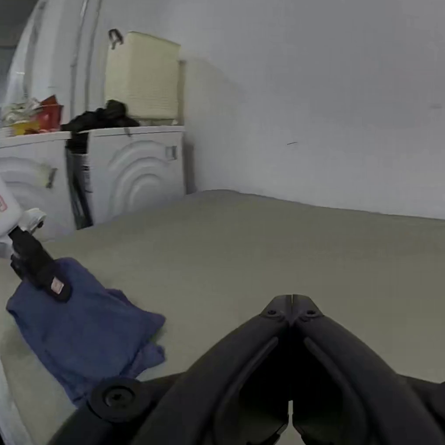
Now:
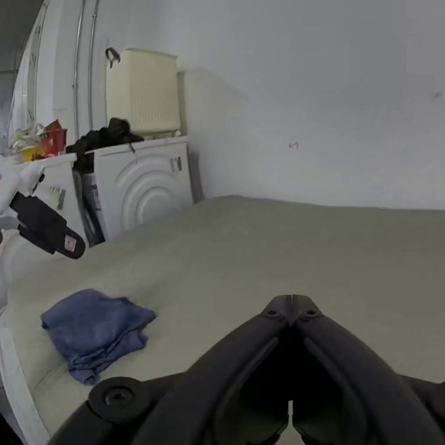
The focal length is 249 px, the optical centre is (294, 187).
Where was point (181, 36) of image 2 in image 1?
[187, 24]
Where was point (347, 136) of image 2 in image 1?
[348, 138]
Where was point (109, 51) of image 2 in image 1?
[112, 32]
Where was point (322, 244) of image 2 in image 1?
[321, 244]
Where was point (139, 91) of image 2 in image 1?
[140, 75]
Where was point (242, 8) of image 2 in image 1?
[252, 2]
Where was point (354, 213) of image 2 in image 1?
[350, 216]
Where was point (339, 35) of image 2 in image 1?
[349, 38]
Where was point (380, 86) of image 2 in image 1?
[385, 91]
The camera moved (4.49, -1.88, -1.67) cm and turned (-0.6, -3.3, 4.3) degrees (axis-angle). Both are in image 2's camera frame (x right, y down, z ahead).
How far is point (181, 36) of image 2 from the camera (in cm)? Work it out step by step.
Match in image 1: (187, 24)
Lens distortion: too large to triangulate
Depth ≈ 129.0 cm
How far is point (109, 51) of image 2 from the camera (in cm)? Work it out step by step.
Match in image 1: (112, 32)
Lens distortion: too large to triangulate
Depth ≈ 94.4 cm
